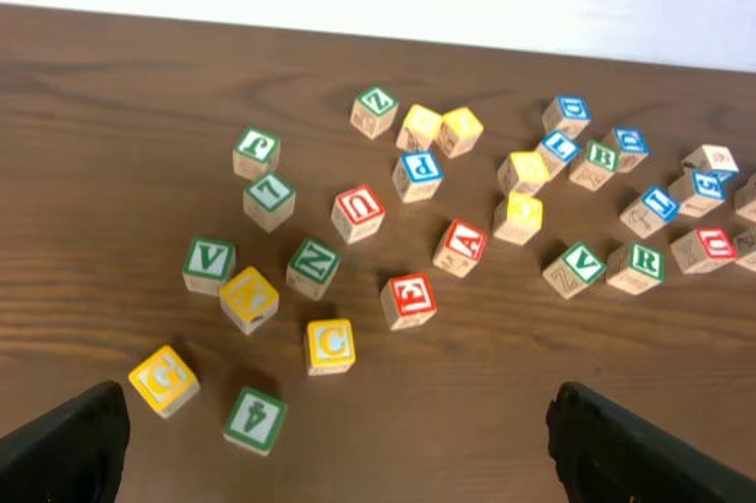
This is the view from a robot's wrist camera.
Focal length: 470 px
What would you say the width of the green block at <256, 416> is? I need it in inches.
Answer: 1.2 in
